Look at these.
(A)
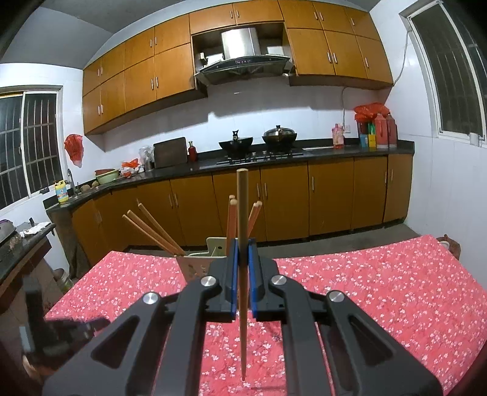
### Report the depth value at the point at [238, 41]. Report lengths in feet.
about 4.3 feet

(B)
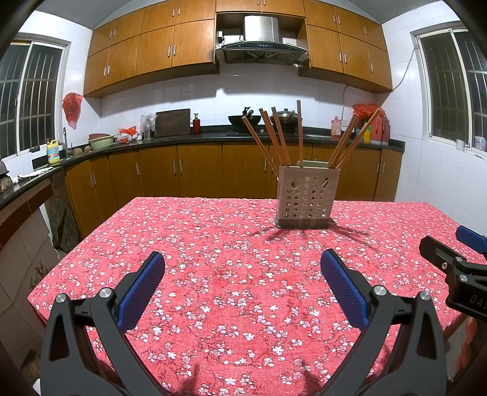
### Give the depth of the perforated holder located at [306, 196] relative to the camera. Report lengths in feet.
about 1.3 feet

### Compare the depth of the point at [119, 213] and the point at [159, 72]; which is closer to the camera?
the point at [119, 213]

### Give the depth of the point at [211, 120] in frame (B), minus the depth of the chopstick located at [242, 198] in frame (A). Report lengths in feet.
5.9 feet

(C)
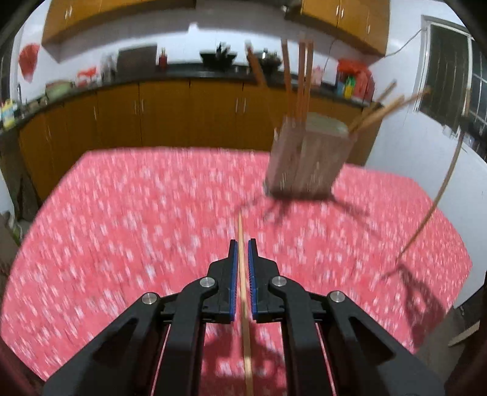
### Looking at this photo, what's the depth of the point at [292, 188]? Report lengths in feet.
about 1.1 feet

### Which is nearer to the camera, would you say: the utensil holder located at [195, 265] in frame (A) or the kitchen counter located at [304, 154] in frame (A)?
the utensil holder

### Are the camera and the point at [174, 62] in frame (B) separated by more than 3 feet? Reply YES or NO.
YES

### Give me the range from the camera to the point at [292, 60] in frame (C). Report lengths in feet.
about 5.0 feet

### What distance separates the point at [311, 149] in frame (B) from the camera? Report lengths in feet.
about 4.9 feet

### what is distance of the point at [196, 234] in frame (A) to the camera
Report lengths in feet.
about 5.4 feet

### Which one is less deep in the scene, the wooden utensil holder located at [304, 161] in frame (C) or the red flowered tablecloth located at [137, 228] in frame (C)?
the red flowered tablecloth

